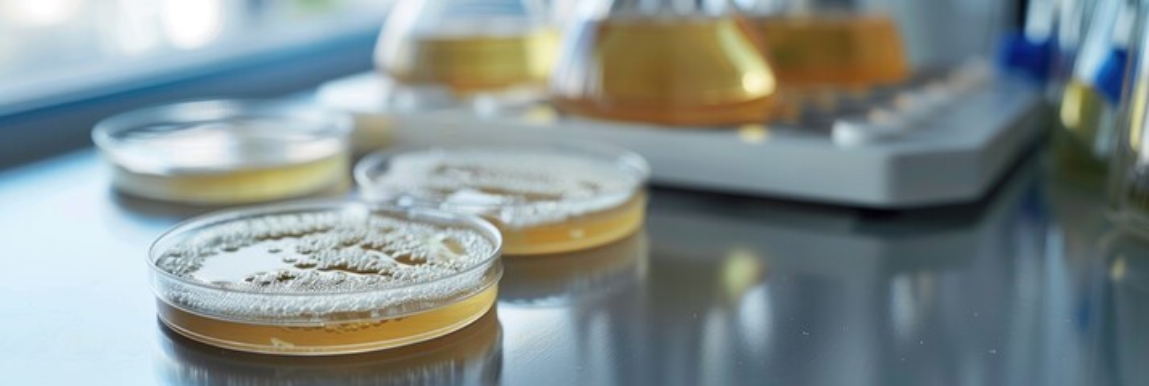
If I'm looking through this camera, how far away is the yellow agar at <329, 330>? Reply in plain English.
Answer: Looks like 46.9 centimetres.
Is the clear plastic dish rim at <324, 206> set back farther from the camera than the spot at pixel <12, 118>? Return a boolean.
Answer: false
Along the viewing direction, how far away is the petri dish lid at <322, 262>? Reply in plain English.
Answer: It's about 51.2 centimetres away.
